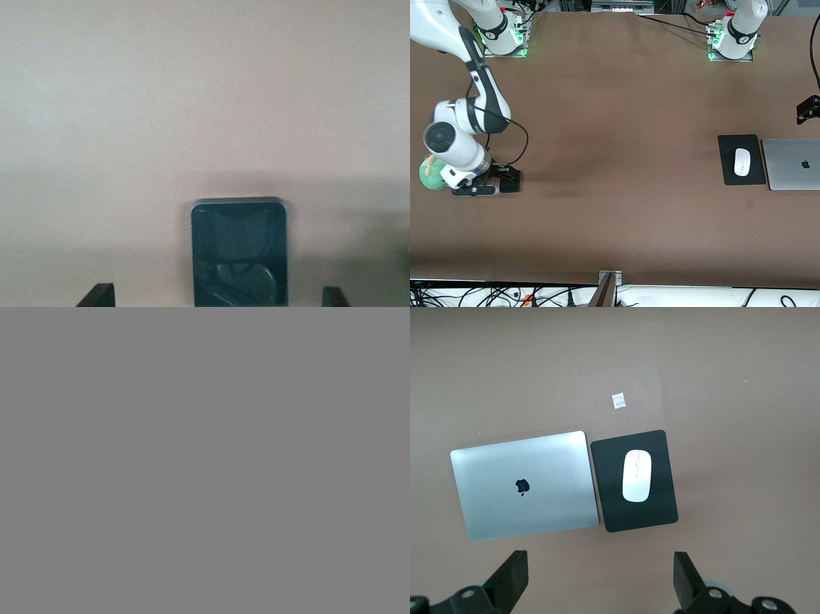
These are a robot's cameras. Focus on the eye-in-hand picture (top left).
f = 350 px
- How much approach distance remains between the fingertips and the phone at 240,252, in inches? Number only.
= 4.4
